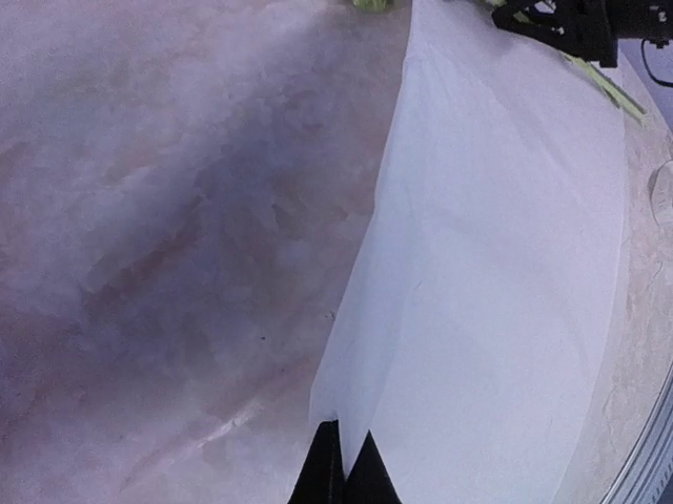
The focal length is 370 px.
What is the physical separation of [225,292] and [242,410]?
0.192 ft

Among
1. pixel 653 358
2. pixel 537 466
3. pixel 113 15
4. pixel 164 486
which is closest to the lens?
pixel 164 486

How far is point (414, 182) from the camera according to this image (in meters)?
0.213

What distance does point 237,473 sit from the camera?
15.9 cm

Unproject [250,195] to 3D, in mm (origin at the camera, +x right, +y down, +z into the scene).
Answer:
(-45, -29, 186)

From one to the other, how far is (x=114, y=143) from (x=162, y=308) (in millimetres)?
93

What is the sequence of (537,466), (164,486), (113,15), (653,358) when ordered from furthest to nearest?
(653,358) → (537,466) → (113,15) → (164,486)

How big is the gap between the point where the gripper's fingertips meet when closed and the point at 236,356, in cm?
9.1

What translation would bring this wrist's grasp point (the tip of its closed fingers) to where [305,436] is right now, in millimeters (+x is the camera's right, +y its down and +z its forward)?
(-17, 42, 78)

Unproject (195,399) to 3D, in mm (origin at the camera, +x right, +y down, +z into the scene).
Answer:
(-69, 71, 161)

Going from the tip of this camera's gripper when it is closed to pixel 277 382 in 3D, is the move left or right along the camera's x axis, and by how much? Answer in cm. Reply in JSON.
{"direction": "left", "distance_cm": 3.1}

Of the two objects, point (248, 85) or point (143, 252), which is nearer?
point (143, 252)

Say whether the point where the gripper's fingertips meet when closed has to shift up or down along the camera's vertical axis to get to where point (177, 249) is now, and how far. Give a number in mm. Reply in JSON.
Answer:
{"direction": "up", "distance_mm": 52}

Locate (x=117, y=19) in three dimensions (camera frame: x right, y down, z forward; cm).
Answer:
(-14.5, -15.4, 18.0)

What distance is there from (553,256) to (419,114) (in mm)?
139

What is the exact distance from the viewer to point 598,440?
0.748ft

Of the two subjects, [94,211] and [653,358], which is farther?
[653,358]

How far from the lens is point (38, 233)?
0.493 feet

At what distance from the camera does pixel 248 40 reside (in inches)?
7.96

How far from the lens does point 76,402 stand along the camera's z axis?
0.143 meters

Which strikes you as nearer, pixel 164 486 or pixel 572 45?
pixel 164 486

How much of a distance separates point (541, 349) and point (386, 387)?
117mm

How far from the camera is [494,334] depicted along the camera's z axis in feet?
0.690

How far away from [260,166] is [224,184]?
21mm

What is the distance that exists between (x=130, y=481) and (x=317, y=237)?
16.3 cm

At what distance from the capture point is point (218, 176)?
0.601ft

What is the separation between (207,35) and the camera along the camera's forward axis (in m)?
0.195
